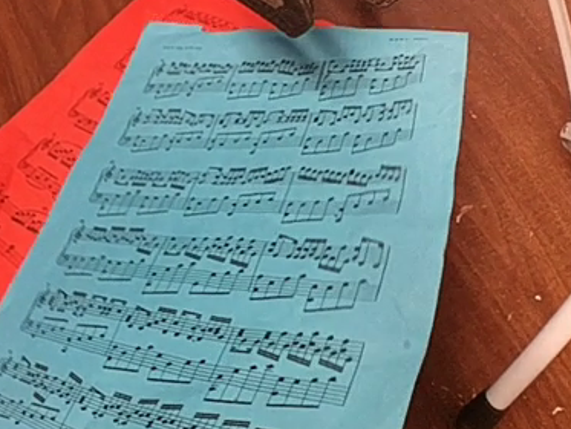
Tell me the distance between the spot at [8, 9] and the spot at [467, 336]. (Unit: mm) 393 millimeters
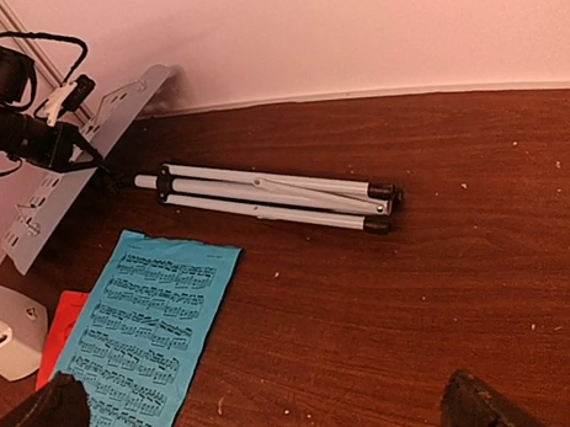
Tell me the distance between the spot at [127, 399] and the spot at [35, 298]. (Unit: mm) 288 millimeters
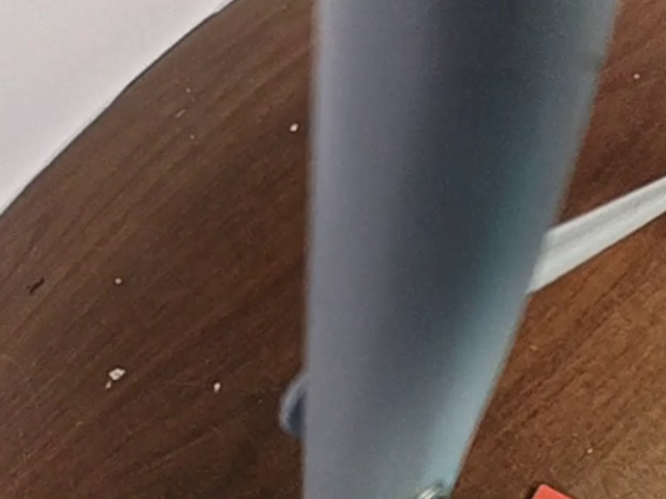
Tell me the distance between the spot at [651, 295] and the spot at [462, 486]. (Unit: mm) 86 millimeters
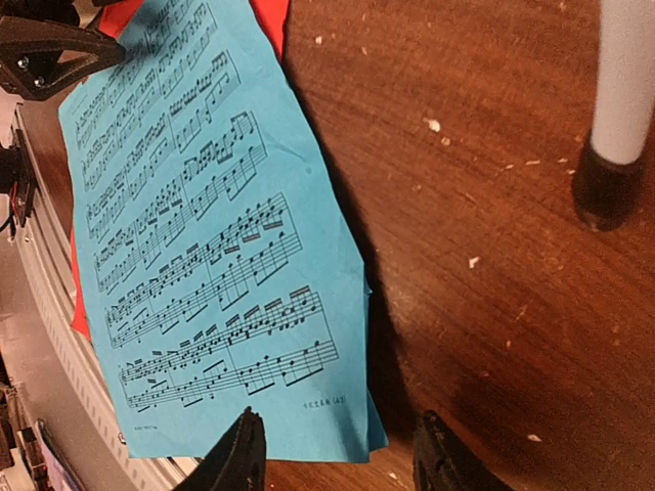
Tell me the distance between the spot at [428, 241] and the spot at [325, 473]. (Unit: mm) 105 millimeters
